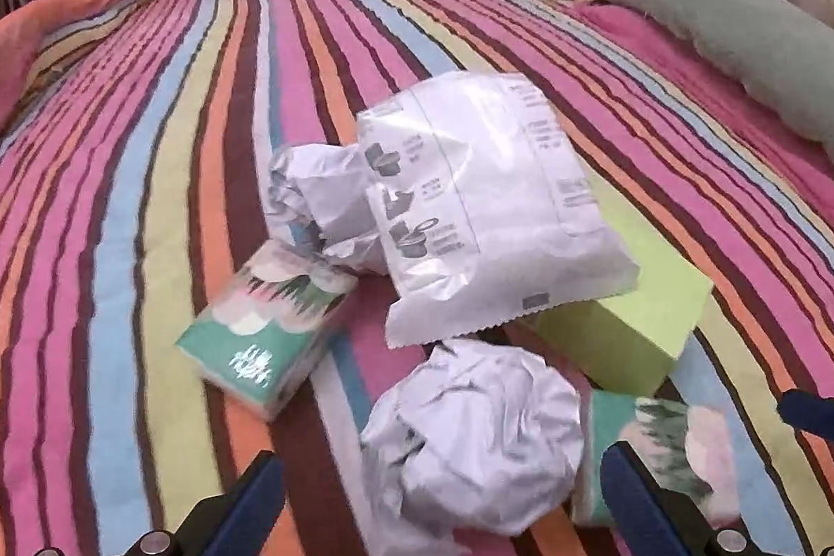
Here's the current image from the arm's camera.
Question: Which should a helper touch first if told to work through the objects from right to left in this photo, the teal tissue pack or the crumpled white paper ball?
Answer: The crumpled white paper ball

Question: Would the teal tissue pack sit on the right once the photo is rotated through 180 degrees?
Answer: Yes

Question: If the items were listed from top to bottom as they appear in the image, would the teal tissue pack come before the crumpled white paper ball?
Answer: Yes

Question: Switching sharp focus from the teal tissue pack to the crumpled white paper ball, should the focus distance move farther or nearer?
Answer: Nearer

Question: If pixel rows were numbered from the bottom of the photo upward, which of the teal tissue pack or the crumpled white paper ball would sit on a higher-numbered row?
Answer: The teal tissue pack

Question: To shove the green box at pixel 630,314 toward the middle of the image, which side of it do you press on, right or left?
Answer: Right

